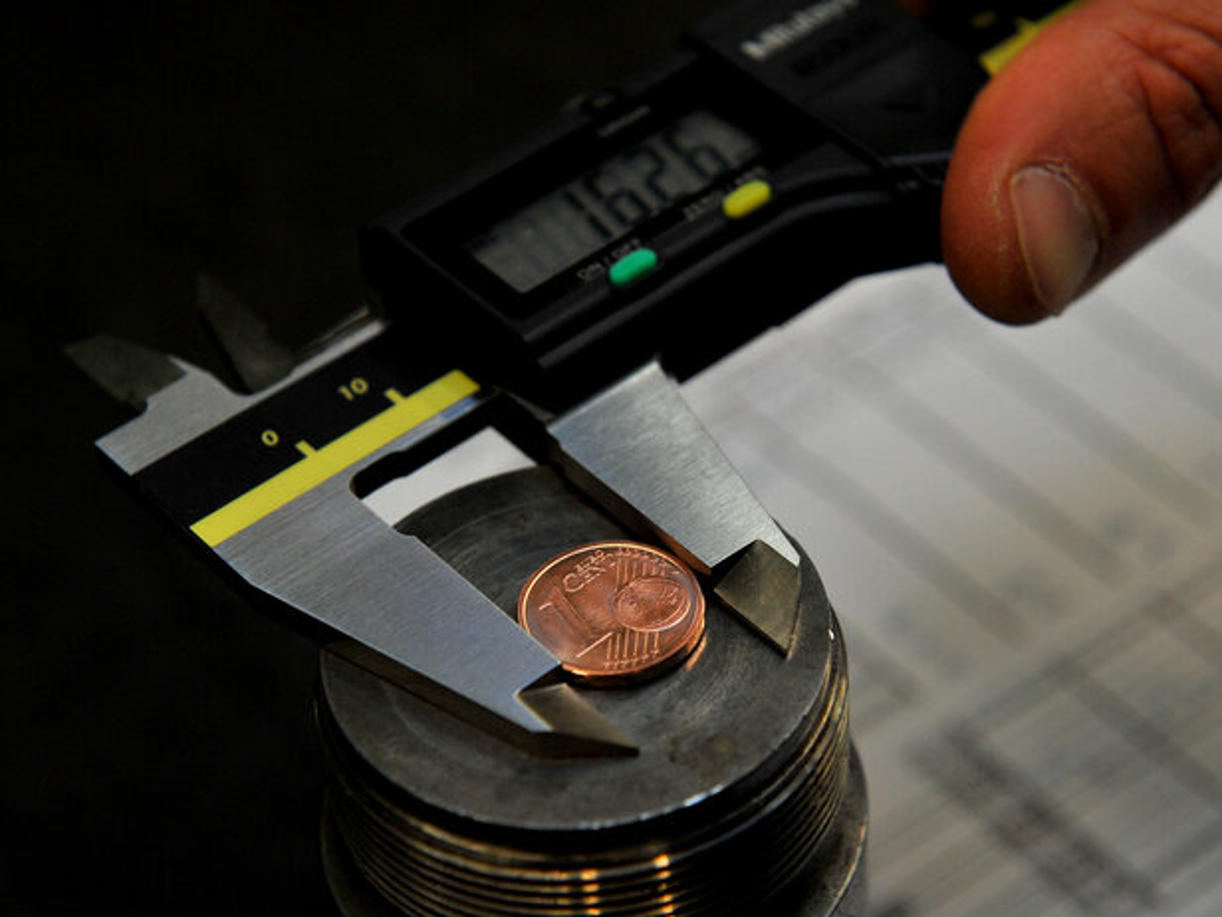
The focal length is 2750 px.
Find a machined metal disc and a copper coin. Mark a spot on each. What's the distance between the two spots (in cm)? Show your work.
Machined metal disc: at (590, 814), depth ≈ 21.6 cm
Copper coin: at (613, 610), depth ≈ 23.2 cm
Difference in the image plane ≈ 1.6 cm
Depth difference = 23.2 - 21.6 = 1.6 cm
Total distance = sqrt(difference in the image plane^2 + depth difference^2) = sqrt(1.6^2 + 1.6^2) = 2.3 cm
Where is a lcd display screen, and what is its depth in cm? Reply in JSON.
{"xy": [611, 199], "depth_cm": 26.9}
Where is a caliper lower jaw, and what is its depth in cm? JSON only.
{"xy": [681, 495], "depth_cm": 24.4}
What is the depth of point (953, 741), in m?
0.350
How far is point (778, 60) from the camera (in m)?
0.288
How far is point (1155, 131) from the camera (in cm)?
30.3
